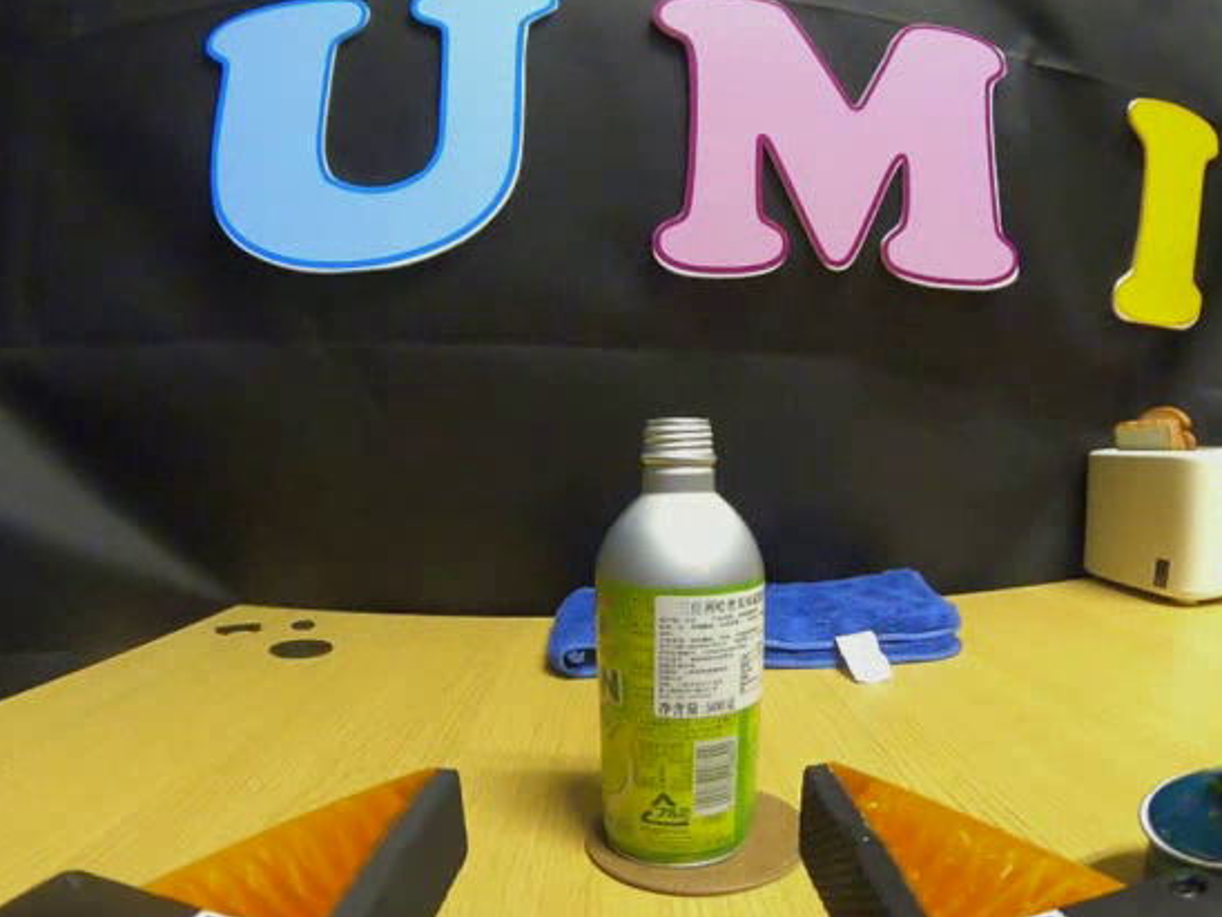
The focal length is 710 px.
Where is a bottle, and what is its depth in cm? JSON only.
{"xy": [683, 574], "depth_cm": 24.3}
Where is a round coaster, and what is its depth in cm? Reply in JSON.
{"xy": [761, 864], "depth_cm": 25.1}
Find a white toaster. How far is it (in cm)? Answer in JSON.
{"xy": [1178, 500], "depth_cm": 56.1}
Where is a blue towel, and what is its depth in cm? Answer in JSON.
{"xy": [890, 607], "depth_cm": 58.7}
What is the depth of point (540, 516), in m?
0.646
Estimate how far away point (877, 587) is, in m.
0.656
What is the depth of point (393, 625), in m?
0.650
